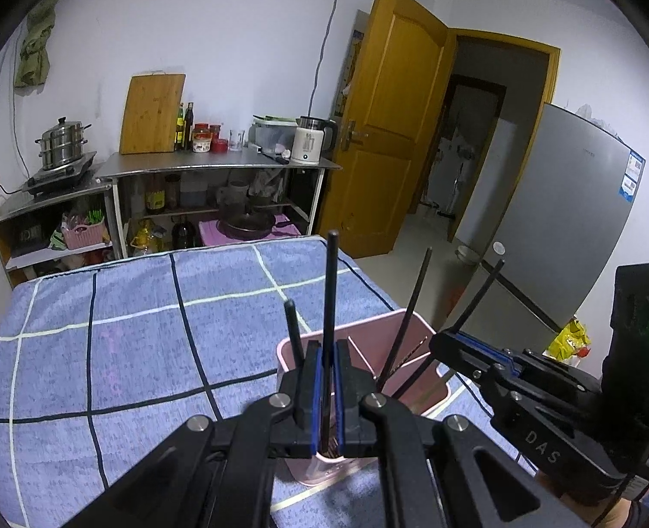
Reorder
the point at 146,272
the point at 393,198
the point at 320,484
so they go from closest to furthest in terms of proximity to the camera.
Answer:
the point at 320,484
the point at 146,272
the point at 393,198

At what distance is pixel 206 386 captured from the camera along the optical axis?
265 mm

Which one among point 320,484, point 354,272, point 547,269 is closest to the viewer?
point 320,484

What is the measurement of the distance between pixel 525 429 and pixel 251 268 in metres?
0.466

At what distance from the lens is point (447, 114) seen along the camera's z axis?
279.7 centimetres

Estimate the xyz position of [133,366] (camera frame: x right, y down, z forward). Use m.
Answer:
(-0.244, 0.126, 0.254)

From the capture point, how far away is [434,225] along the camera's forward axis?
3232mm

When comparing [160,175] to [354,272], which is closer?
[354,272]

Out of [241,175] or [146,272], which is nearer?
[146,272]

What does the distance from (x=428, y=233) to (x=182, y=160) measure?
2.636 metres

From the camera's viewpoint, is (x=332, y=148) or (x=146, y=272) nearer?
(x=146, y=272)

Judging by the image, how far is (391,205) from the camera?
1887 millimetres

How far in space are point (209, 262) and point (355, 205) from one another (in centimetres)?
134.5

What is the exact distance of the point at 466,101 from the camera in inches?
99.57

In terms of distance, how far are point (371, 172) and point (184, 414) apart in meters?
1.616

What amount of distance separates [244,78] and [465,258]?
250.2cm

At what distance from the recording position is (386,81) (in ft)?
4.058

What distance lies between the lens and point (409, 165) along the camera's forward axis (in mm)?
1744

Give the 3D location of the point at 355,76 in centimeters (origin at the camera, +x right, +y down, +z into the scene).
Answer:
(16.5, -100.9, 116.1)

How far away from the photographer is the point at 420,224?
3083 millimetres

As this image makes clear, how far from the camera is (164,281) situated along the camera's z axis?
0.391 metres

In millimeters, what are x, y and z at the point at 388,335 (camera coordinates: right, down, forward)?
(64, 72, 256)

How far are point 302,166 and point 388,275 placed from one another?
1072 mm
